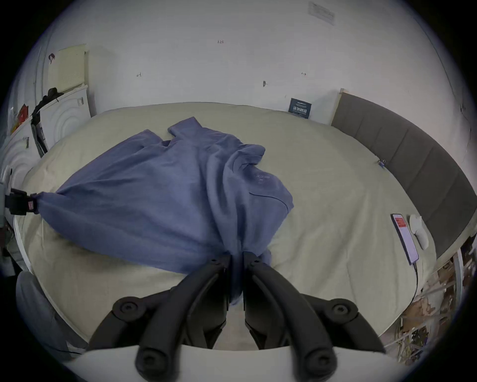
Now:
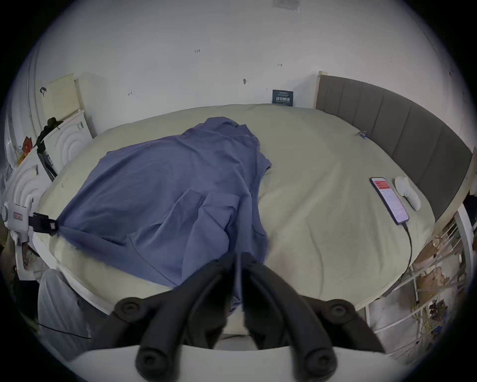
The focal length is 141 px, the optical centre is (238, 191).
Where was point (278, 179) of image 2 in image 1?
[316, 211]
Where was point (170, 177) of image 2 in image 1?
[175, 188]
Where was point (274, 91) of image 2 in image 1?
[292, 100]
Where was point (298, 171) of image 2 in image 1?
[335, 202]
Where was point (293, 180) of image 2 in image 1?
[331, 214]
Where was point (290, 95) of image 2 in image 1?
[308, 107]
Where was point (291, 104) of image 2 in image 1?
[306, 116]
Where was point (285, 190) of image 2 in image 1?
[326, 228]
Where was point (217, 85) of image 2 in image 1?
[234, 83]
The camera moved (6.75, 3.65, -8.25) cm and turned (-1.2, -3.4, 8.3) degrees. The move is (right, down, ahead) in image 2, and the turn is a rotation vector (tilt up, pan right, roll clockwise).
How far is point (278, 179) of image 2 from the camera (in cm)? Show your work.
Same point in image 1: (316, 211)
Lens distortion: too large to triangulate
Depth by eye: about 29.6 cm
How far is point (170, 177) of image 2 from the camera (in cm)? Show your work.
Same point in image 1: (175, 188)
Lens distortion: too large to triangulate
Depth by eye: about 28.9 cm
